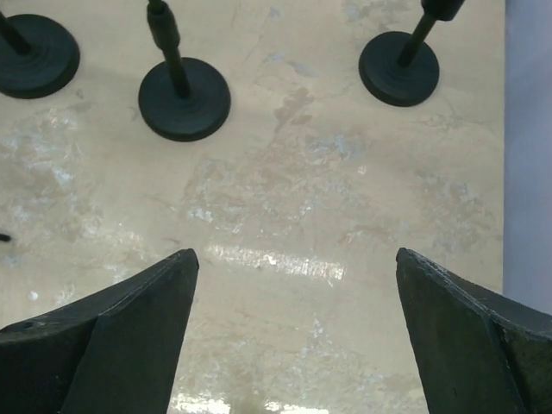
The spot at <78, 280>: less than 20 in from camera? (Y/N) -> Y
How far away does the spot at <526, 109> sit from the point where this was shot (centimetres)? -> 49 cm
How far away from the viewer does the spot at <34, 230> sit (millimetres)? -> 424 mm
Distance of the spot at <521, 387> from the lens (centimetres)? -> 7 cm
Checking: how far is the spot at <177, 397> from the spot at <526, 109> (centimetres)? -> 56 cm
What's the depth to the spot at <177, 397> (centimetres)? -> 39 cm
